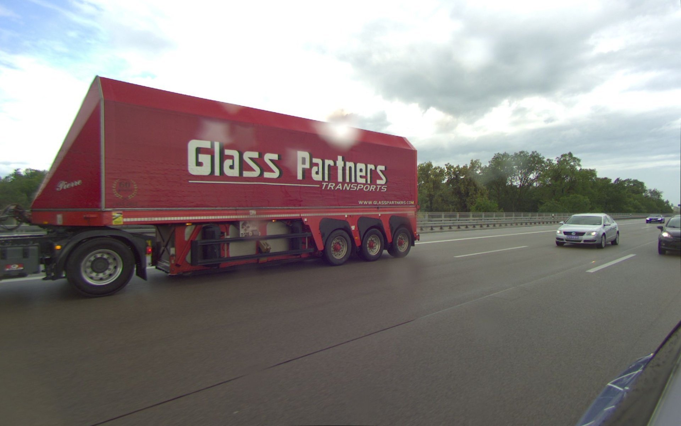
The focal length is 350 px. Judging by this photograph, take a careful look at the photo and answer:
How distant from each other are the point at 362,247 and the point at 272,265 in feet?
8.82

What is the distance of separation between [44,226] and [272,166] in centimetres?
437

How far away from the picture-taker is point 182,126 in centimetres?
695

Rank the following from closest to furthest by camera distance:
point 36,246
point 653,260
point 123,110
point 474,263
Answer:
point 36,246, point 123,110, point 474,263, point 653,260

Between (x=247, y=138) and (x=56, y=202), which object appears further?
(x=247, y=138)

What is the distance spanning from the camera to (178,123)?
6904 millimetres

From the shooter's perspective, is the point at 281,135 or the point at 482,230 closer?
the point at 281,135

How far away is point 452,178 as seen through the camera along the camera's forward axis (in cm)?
7515

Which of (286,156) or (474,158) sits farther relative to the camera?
(474,158)

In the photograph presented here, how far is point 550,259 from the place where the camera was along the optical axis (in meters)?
10.7

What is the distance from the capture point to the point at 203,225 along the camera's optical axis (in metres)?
7.69

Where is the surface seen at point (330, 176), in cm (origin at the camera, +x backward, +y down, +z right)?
(-946, -82, -15)

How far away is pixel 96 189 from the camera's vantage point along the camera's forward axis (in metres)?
6.54

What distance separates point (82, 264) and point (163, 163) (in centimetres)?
214

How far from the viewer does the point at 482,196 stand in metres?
71.4

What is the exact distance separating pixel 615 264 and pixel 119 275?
1230 centimetres

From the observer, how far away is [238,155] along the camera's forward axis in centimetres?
774

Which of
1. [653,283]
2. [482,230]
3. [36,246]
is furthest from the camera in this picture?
[482,230]

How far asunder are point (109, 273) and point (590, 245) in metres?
17.7

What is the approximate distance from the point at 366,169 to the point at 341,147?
3.83ft

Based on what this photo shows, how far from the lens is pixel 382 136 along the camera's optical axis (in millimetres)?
11198

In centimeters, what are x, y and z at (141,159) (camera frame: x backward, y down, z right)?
(-647, -88, -357)

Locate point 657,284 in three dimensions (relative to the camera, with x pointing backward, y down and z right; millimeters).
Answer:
(-7259, 1496, 6622)
